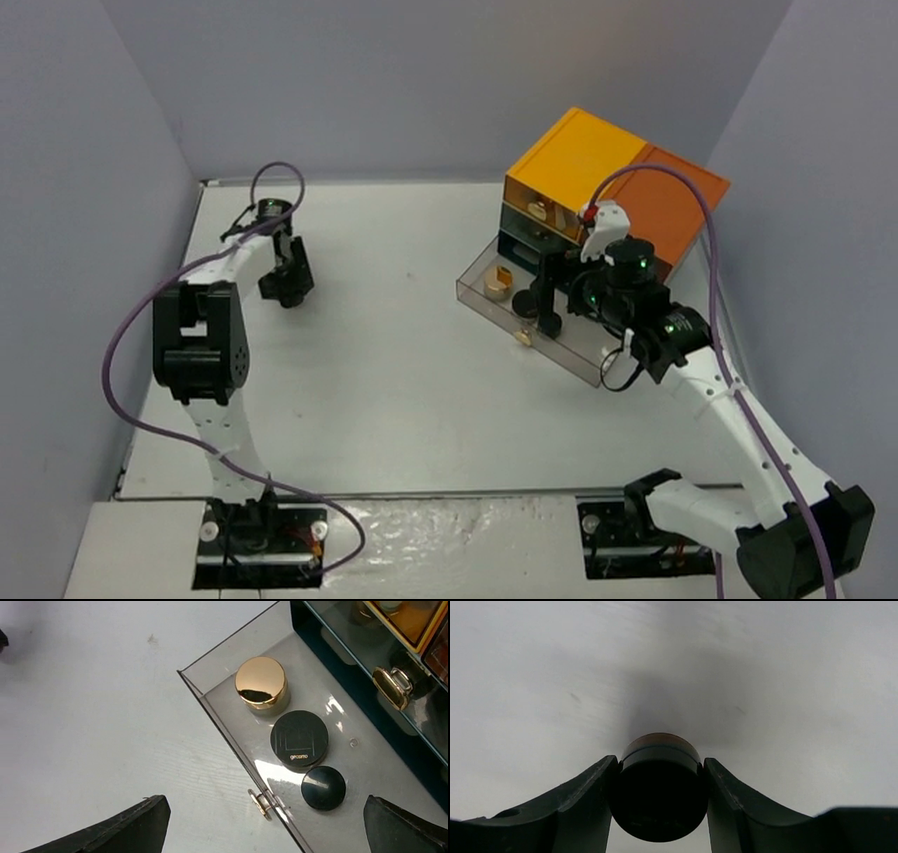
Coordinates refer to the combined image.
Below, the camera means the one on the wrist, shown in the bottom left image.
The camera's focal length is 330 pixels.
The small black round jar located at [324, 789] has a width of 4.4 centimeters.
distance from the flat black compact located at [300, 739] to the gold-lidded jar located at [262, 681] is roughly 7.3 centimeters
